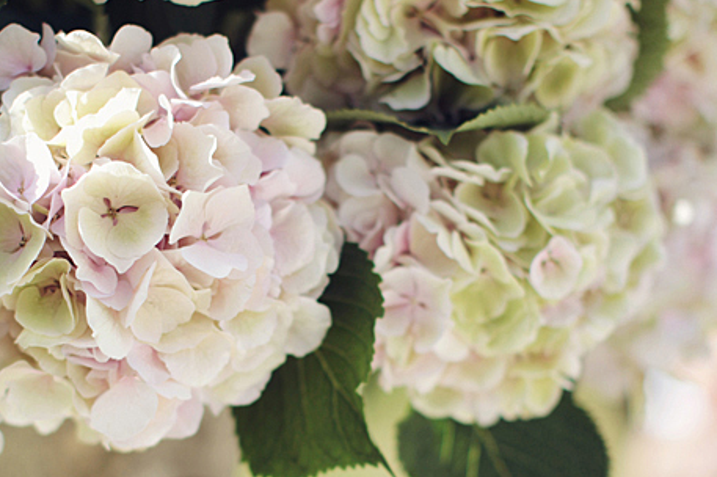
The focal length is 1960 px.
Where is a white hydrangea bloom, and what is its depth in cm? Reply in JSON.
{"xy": [131, 228], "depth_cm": 61.8}
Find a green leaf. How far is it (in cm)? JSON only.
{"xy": [322, 389], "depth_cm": 69.3}
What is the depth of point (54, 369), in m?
0.641
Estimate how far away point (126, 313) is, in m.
0.621
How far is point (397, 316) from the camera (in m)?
0.688
